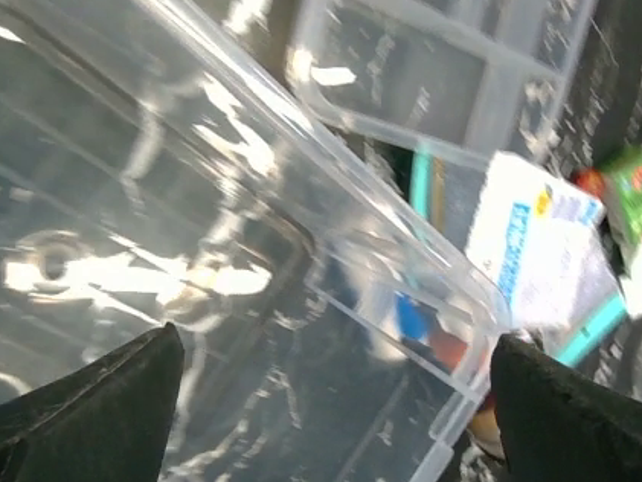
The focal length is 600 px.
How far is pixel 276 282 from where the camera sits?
287 mm

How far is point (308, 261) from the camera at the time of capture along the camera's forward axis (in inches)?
11.53

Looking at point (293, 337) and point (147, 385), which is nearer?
point (147, 385)

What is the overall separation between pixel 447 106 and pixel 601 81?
0.124m

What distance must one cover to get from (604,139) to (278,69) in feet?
0.763

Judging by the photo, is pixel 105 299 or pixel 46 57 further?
pixel 105 299

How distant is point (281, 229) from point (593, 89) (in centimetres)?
22.1

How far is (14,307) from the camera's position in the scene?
9.17 inches

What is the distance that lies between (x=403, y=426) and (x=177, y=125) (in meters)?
0.219

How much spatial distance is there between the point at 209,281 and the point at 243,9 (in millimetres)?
116

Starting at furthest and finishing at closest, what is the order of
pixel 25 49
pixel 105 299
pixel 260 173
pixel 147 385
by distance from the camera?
pixel 260 173 → pixel 105 299 → pixel 25 49 → pixel 147 385

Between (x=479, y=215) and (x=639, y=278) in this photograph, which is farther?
(x=639, y=278)

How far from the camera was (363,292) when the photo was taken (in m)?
0.286

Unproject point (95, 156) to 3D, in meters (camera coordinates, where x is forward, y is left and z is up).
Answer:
(0.235, 0.087, 0.033)

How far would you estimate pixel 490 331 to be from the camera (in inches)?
8.41

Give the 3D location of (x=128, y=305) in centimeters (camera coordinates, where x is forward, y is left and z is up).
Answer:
(25.5, 8.1, -2.8)

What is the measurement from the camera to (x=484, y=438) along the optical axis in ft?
1.197

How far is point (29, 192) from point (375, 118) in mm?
156

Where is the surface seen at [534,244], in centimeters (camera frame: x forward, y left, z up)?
(31.9, -11.5, -0.2)

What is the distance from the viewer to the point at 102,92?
23.1cm

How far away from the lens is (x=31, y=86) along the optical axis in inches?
8.62

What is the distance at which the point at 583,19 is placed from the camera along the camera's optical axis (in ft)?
1.020

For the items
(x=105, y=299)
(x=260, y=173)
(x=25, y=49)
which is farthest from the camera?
(x=260, y=173)
